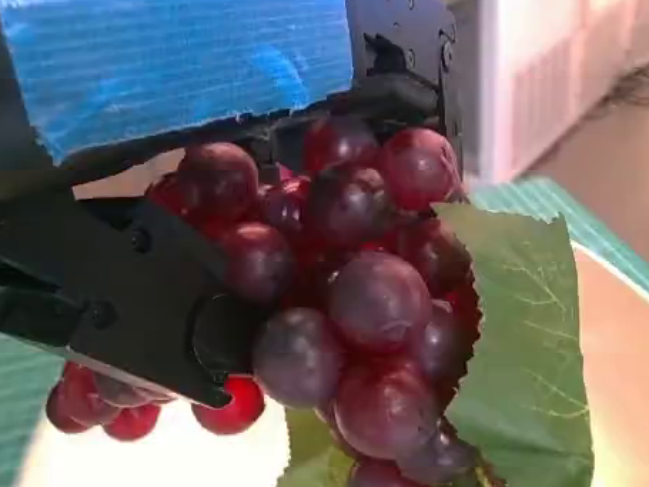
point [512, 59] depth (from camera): 65.1 in.
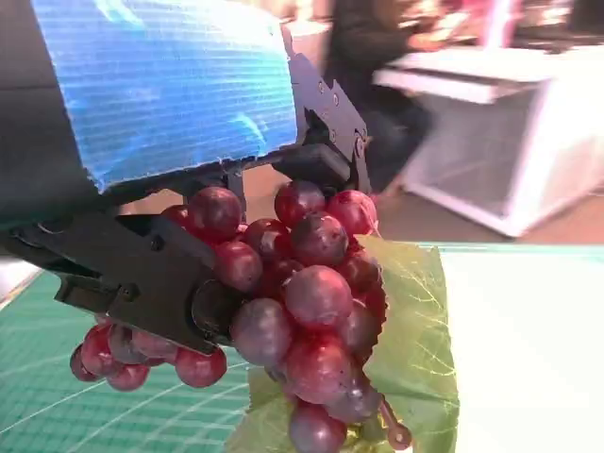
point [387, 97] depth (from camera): 57.1 in.
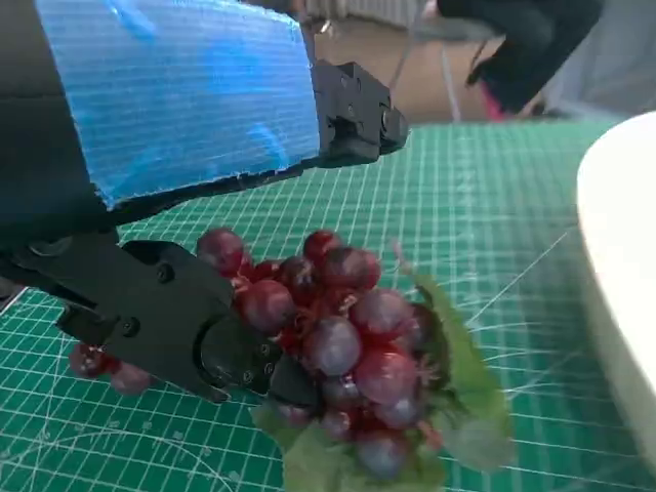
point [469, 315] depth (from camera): 7.4 in.
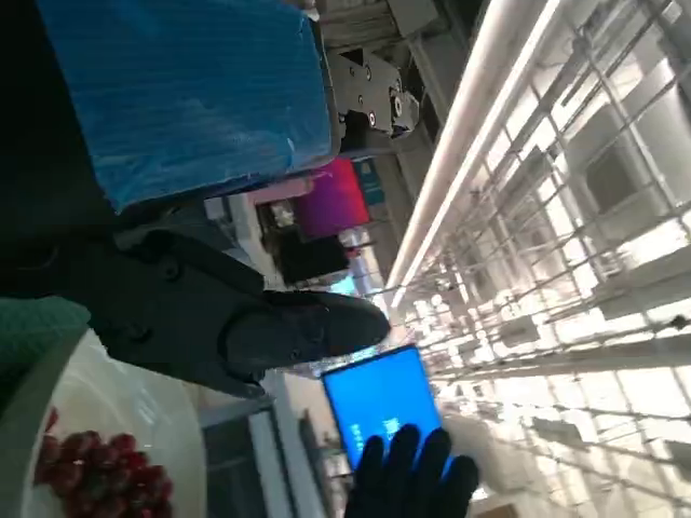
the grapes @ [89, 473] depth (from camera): 11.0 in.
